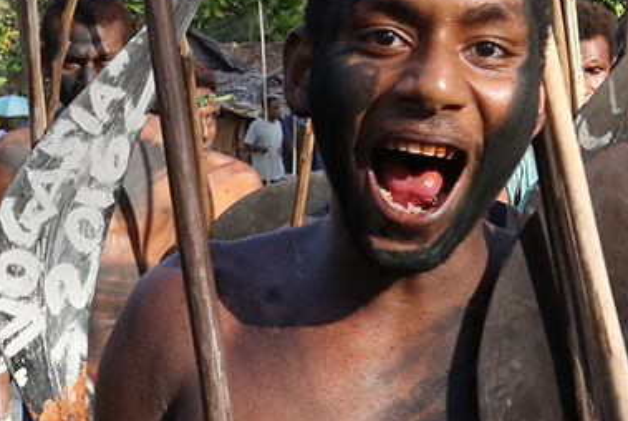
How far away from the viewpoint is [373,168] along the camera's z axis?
1354 mm

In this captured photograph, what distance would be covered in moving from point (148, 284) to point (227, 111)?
20.7 meters

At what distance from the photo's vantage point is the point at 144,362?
1390 millimetres

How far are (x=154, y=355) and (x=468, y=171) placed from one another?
0.39m

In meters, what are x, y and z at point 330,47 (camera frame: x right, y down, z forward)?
(0.02, -0.17, 1.37)

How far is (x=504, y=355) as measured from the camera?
4.35ft

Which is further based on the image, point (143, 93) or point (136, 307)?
point (143, 93)

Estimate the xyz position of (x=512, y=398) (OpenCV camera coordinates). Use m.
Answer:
(0.21, 0.20, 1.31)

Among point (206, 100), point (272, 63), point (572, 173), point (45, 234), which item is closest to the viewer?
point (572, 173)

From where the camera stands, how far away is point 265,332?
1.44m

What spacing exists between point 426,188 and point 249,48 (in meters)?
24.5

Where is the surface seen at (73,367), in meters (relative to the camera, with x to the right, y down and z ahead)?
(-0.43, 0.28, 2.27)

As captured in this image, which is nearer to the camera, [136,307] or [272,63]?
[136,307]

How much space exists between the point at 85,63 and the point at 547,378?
303 cm

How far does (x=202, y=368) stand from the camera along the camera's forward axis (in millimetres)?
992

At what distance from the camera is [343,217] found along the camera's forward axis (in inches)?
53.9

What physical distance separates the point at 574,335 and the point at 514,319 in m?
0.07

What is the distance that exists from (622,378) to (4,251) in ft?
4.29

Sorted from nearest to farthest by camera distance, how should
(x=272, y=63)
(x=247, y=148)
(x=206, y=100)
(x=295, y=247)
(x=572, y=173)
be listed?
(x=572, y=173), (x=295, y=247), (x=206, y=100), (x=247, y=148), (x=272, y=63)

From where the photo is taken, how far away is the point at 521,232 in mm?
1363

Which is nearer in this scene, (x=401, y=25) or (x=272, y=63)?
(x=401, y=25)

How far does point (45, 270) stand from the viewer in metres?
2.28

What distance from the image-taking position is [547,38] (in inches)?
54.4
